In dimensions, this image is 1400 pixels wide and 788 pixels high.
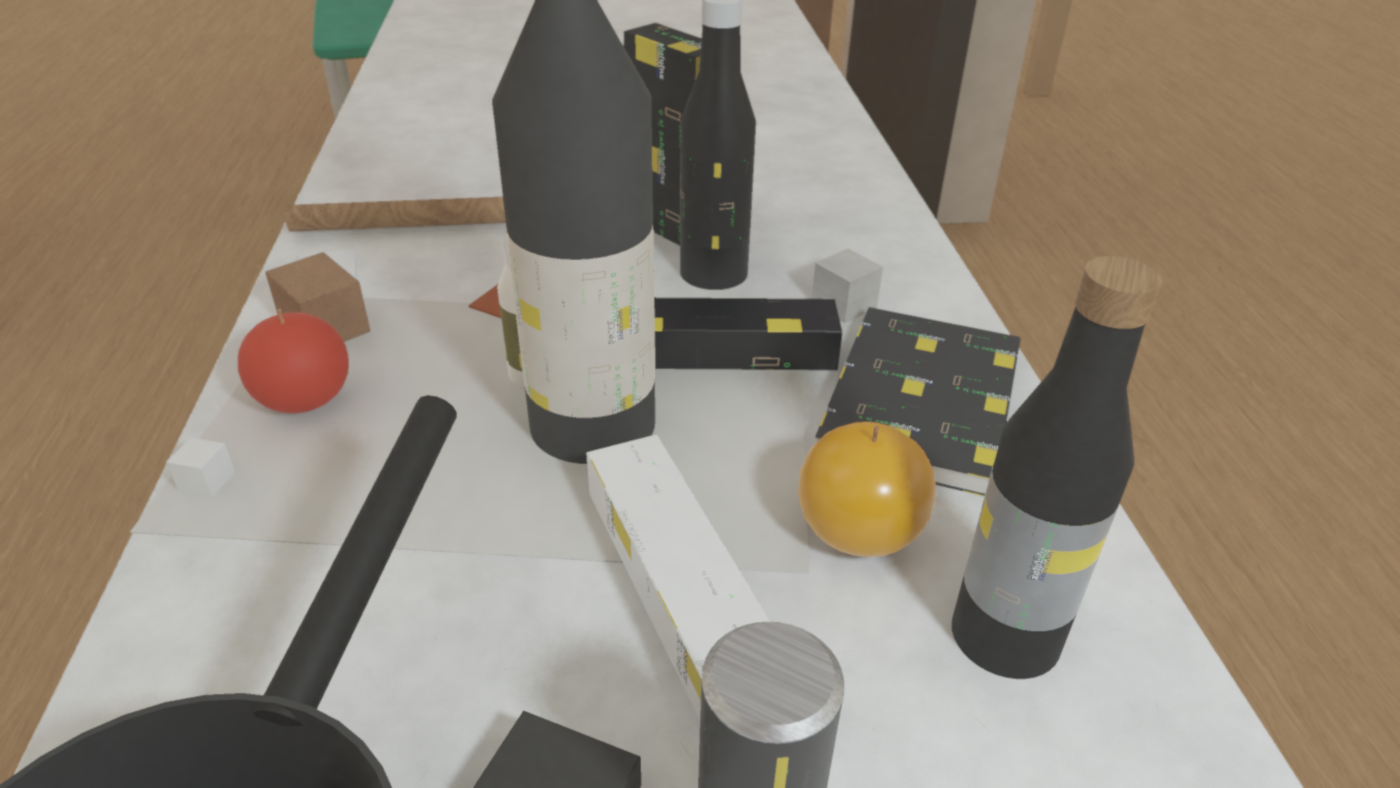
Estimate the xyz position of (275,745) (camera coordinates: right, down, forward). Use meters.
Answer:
(-0.178, 0.147, 0.406)

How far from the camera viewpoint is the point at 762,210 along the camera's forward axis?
3.106ft

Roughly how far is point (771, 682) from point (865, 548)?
0.693 ft

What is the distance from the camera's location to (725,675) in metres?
0.35

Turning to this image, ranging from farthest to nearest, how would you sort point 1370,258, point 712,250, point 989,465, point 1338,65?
point 1338,65 > point 1370,258 > point 712,250 > point 989,465

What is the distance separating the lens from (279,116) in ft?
9.83

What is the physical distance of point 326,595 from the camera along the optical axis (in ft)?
1.38

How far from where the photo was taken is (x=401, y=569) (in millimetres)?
570

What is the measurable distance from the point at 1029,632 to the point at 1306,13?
4641 millimetres

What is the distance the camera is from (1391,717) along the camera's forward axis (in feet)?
4.43

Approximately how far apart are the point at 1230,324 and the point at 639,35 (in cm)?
182.2

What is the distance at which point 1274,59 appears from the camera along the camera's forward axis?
11.803ft

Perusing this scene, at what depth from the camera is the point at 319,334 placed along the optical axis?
0.66 m

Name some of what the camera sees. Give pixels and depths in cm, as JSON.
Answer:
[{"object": "box", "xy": [670, 554], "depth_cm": 53.3}]

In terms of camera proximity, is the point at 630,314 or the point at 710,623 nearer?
the point at 710,623

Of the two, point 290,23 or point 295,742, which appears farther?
point 290,23

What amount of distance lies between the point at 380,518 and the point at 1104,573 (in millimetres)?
413

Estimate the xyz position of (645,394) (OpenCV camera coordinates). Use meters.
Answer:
(-0.036, 0.000, 0.638)
